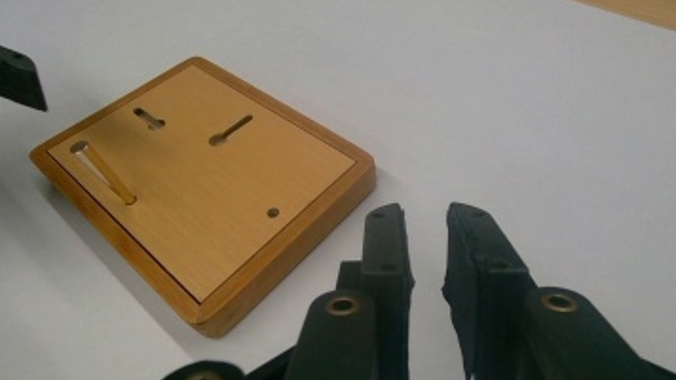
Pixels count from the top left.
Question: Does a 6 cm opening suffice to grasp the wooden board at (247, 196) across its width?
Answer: No.

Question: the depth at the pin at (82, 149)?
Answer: 20.6 cm.

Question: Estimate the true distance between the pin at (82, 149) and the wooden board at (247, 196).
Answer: 8.5 cm.

